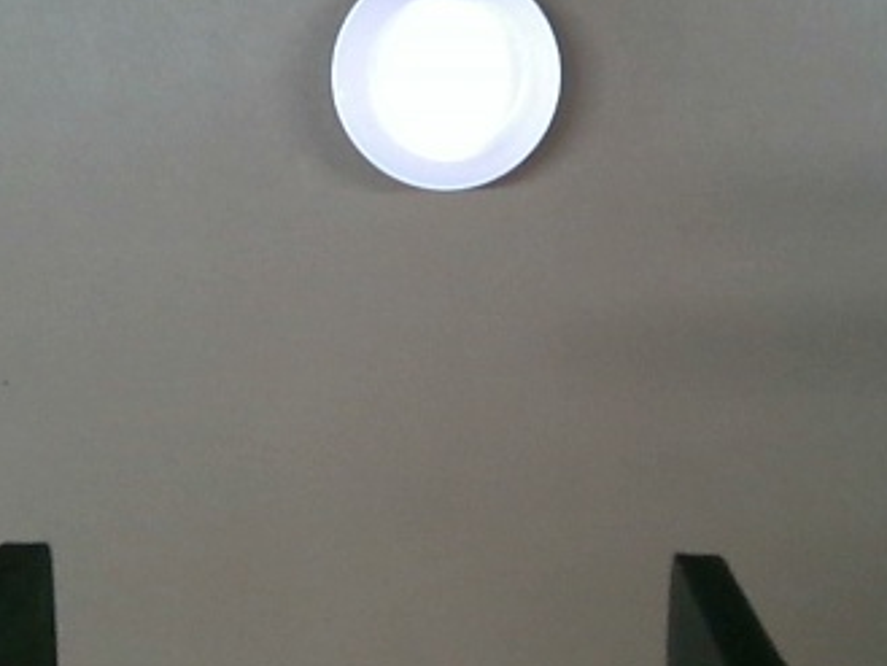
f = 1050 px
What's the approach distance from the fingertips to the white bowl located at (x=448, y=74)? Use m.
0.429 m
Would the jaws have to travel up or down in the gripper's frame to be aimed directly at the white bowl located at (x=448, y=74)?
up
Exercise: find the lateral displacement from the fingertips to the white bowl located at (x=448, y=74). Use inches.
0.8 in right
